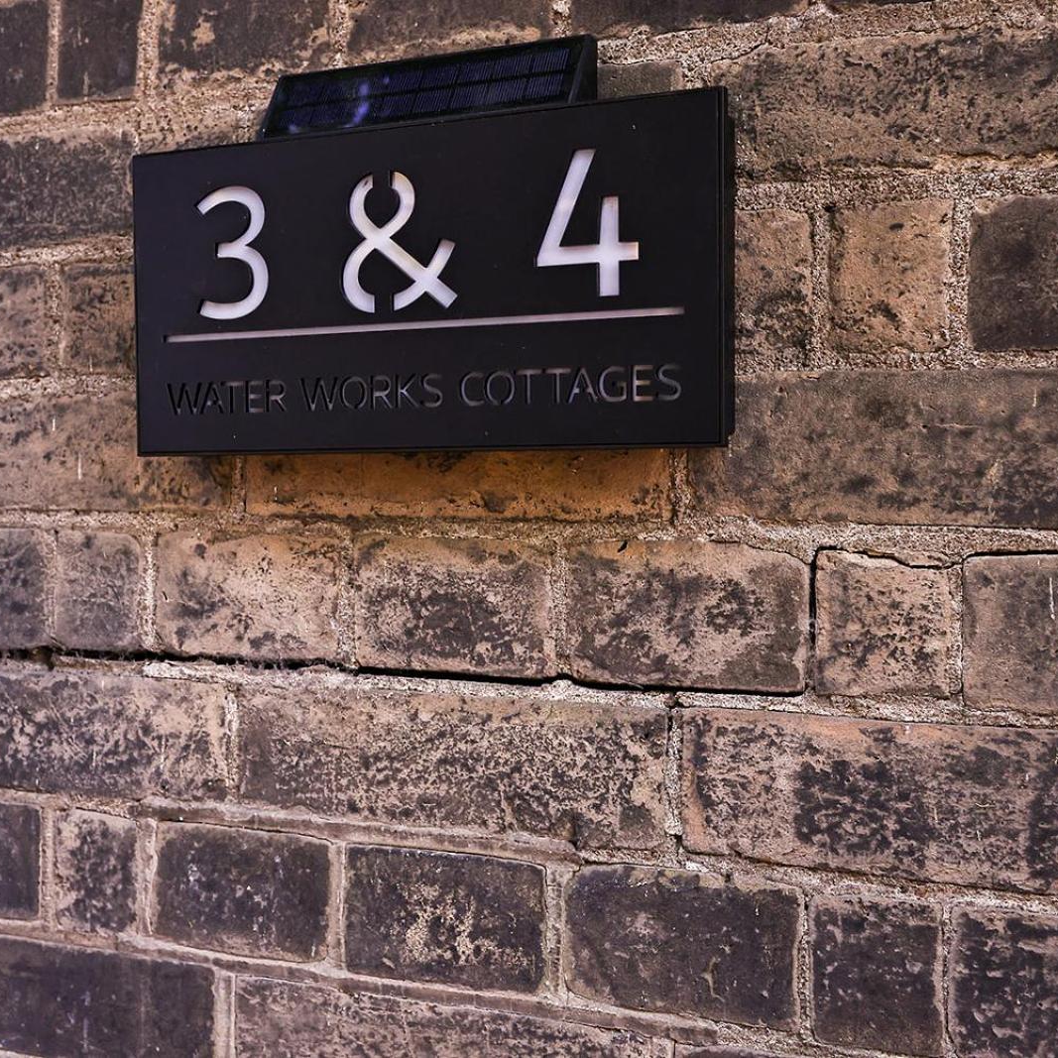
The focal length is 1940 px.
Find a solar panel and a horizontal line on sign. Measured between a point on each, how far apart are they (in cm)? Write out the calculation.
Solar panel: at (434, 86), depth ≈ 98.2 cm
Horizontal line on sign: at (434, 324), depth ≈ 94.9 cm
Difference in the image plane ≈ 12.4 cm
Depth difference = 98.2 - 94.9 = 3.3 cm
Distance = sqrt(difference in the image plane^2 + depth difference^2) = sqrt(12.4^2 + 3.3^2) = 12.8 cm
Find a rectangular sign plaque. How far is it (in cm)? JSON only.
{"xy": [444, 283], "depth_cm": 94.8}
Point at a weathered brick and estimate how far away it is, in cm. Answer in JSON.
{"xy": [460, 761], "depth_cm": 99.6}
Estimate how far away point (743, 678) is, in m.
0.941
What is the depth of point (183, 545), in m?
1.059
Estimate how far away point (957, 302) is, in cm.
90.5
